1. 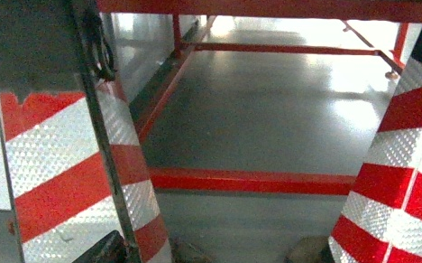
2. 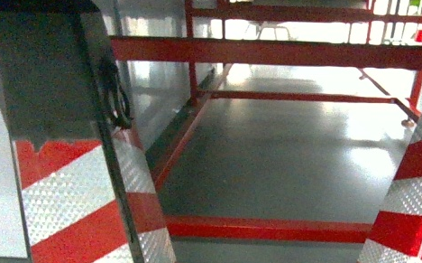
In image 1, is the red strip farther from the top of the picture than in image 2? no
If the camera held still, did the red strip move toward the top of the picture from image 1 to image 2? no
